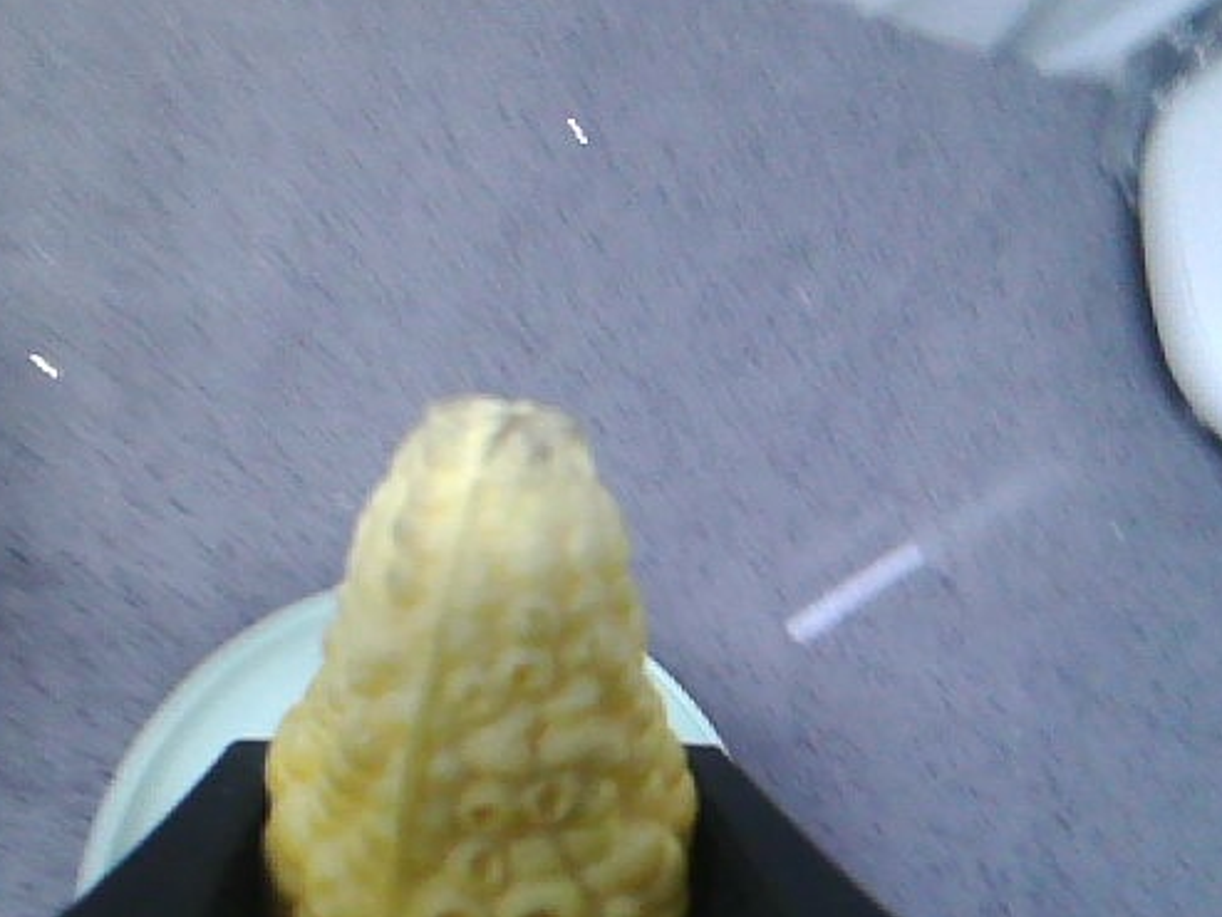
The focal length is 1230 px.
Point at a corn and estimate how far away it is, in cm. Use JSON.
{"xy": [477, 781], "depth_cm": 9.1}
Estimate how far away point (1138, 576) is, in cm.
48.4
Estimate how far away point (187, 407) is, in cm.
40.9
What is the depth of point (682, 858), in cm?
10.0
